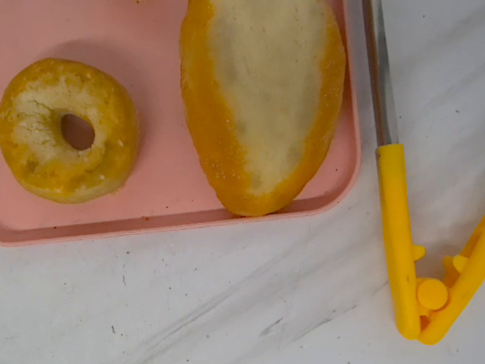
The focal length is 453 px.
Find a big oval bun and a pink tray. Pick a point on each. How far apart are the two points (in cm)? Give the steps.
Big oval bun: pixel (260, 78), depth ≈ 23.4 cm
Pink tray: pixel (26, 43), depth ≈ 33.1 cm
Difference in the image plane ≈ 16.9 cm
Depth difference = 33.1 − 23.4 = 9.7 cm
Total distance = √(difference in the image plane² + depth difference²) = √(16.9² + 9.7²) = 19.5 cm
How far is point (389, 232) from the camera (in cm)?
26.0
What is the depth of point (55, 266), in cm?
31.9
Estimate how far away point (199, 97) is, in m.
0.250
